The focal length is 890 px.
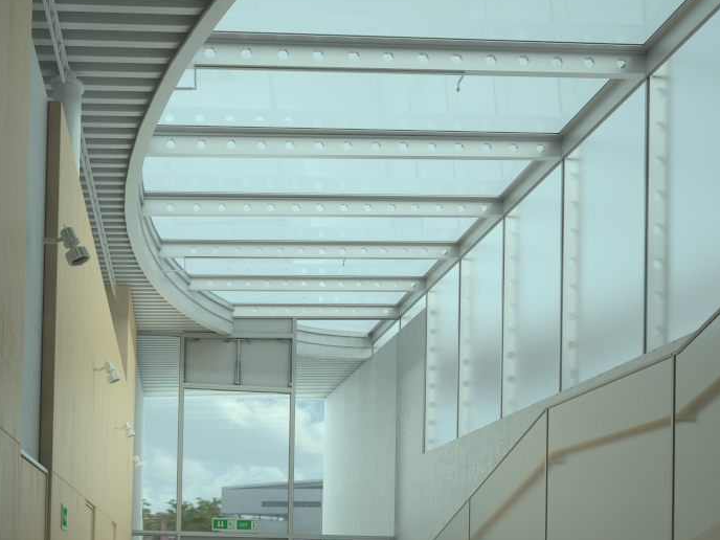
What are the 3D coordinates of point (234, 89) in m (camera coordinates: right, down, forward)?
(-1.17, -1.58, 9.00)

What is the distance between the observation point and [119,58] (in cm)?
732

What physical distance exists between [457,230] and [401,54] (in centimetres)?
500

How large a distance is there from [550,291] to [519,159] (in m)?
1.42

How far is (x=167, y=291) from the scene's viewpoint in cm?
1329

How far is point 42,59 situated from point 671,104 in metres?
5.10

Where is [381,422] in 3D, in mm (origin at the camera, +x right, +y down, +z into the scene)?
(413, 2674, 16229)

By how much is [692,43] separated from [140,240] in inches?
240

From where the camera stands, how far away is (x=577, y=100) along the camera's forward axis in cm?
980

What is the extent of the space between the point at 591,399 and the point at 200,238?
8248 millimetres

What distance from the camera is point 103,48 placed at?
287 inches

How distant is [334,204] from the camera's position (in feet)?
38.4

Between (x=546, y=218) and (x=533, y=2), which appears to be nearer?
(x=533, y=2)

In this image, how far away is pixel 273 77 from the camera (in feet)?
29.1

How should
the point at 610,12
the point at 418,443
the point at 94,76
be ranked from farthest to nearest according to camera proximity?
1. the point at 418,443
2. the point at 610,12
3. the point at 94,76

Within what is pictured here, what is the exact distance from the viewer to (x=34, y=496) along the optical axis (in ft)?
14.0

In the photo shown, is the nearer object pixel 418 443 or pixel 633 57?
pixel 633 57

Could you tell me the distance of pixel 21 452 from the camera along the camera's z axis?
3870mm

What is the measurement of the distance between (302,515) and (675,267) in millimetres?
9285

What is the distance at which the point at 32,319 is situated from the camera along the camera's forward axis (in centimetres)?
464

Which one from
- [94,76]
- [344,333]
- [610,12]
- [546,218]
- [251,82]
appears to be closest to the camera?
[94,76]

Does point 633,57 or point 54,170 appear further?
point 633,57

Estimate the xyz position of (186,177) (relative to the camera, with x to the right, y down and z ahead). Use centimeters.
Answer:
(-198, -101, 1084)
